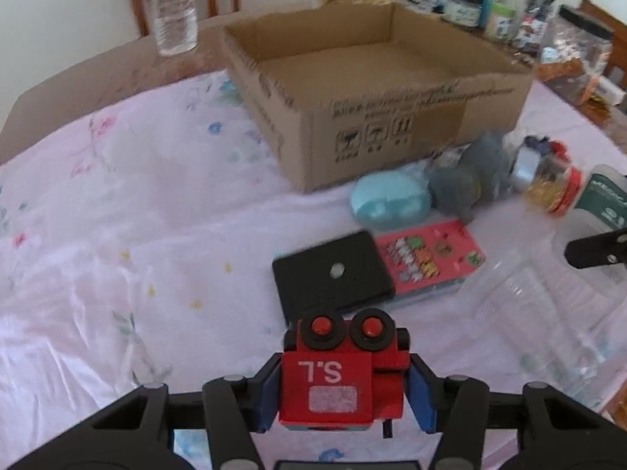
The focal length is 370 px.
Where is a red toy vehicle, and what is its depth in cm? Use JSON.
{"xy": [341, 371], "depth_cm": 13.1}
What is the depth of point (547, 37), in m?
0.408
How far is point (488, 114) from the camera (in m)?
0.299
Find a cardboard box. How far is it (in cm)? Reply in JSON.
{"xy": [352, 99], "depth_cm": 22.0}
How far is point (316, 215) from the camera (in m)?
0.262
